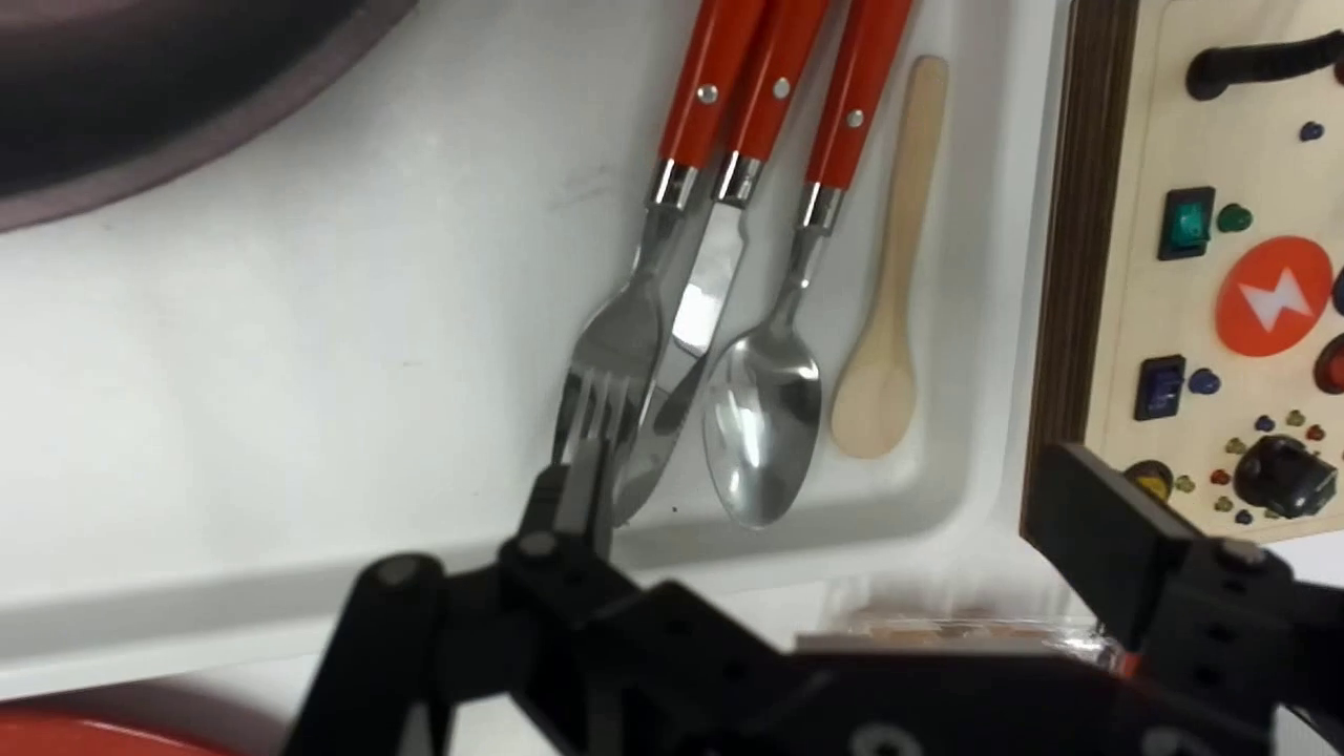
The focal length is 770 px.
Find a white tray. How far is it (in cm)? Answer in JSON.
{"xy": [315, 336], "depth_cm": 22.3}
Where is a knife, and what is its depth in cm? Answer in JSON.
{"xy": [701, 288], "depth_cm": 23.2}
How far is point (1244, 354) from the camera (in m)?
0.243
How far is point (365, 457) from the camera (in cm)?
23.8
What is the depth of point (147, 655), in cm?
22.3
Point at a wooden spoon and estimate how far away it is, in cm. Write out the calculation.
Location: (886, 347)
Opposite edges: (863, 458), (938, 57)
Size in pixels = sqrt((938 - 863)^2 + (458 - 57)^2) = 408 px
Physical size: about 12.5 cm
Distance from the camera = focal length * physical size / size in pixels = 770 * 12.5 / 408 = 23.6 cm
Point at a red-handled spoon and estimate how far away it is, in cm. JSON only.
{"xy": [765, 419], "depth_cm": 24.3}
